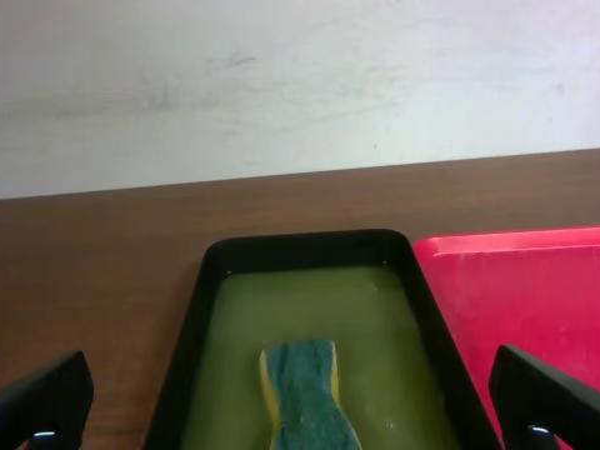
The surface at (530, 214) and the surface at (474, 108) are 0.20 m apart.
Between the surface at (431, 63) and the surface at (249, 271), the one that comes first in depth is the surface at (249, 271).
Between the surface at (530, 214) and the surface at (410, 158), the greater distance from the camera belongs to the surface at (410, 158).
From the viewpoint of this photo, the surface at (474, 108) is 0.60 m away.
Going straight from the surface at (431, 63) to the surface at (410, 158) covers 0.14 m.
